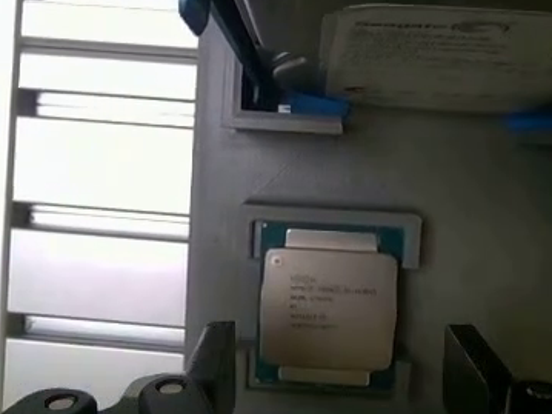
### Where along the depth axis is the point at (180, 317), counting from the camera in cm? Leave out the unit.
21.5

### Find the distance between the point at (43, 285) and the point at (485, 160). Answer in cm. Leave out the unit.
15.9

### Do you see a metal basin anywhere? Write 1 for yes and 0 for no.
0

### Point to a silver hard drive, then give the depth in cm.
(522, 53), 9.9 cm

